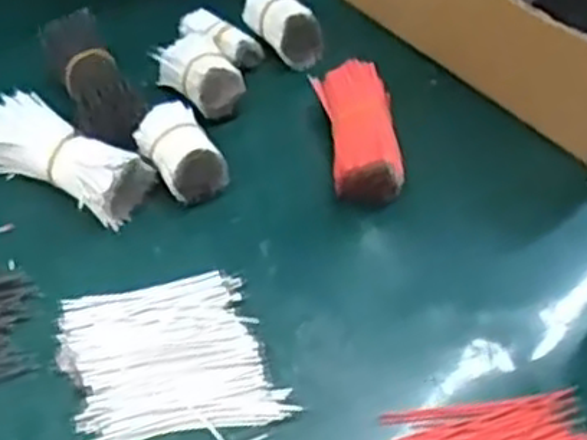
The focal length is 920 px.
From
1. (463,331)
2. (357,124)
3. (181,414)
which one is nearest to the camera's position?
(181,414)

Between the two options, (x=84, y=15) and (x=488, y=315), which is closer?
(x=488, y=315)

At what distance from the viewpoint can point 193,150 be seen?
0.51m

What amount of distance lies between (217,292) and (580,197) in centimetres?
22.3

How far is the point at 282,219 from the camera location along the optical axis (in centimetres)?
50.9

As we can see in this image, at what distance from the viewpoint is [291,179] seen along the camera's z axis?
1.742 ft

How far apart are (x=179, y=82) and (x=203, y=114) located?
0.080 feet

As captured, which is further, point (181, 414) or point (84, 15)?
point (84, 15)

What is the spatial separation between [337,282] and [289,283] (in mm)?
25

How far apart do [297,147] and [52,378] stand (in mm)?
203

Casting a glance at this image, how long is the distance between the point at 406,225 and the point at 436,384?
0.10 m

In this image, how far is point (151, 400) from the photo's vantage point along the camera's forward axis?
42.8 cm

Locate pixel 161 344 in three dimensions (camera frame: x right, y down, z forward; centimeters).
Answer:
(-6.4, 6.0, 44.4)

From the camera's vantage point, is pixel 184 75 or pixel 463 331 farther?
pixel 184 75

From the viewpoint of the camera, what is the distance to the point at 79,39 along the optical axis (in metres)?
0.55

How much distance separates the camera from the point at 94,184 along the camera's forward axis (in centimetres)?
48.3

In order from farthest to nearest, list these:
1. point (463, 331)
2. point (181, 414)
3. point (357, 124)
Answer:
point (357, 124)
point (463, 331)
point (181, 414)

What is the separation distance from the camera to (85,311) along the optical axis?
457 mm

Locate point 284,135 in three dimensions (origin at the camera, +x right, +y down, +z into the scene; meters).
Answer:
(-0.006, -0.051, 0.558)

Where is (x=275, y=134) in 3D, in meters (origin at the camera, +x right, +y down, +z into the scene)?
(-0.011, -0.052, 0.561)

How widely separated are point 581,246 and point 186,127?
0.756ft

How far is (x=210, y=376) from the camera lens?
17.22 inches

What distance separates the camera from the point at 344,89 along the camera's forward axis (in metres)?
0.55
